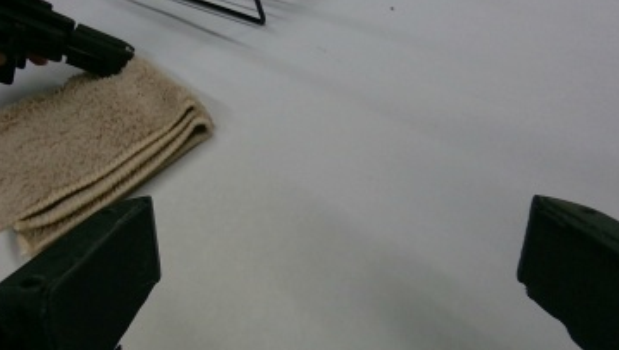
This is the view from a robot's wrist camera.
Hey, which is nearer the camera, the point at (x=309, y=157) or the point at (x=200, y=85)? the point at (x=309, y=157)
Hey, which is nearer the camera, the point at (x=142, y=261) or the point at (x=481, y=121)? the point at (x=142, y=261)
Hey, which is nearer the camera, the point at (x=26, y=193) or the point at (x=523, y=206)? the point at (x=523, y=206)
How far into the scene is the point at (x=378, y=176), counting from the camera? Answer in millimetres. 190 millimeters
What's the distance between the point at (x=378, y=176) and the point at (x=142, y=261)? Answer in millimetres. 130 millimeters
What is the direct line distance between the point at (x=481, y=121) and the point at (x=26, y=193)? Answer in millimetres. 250 millimeters
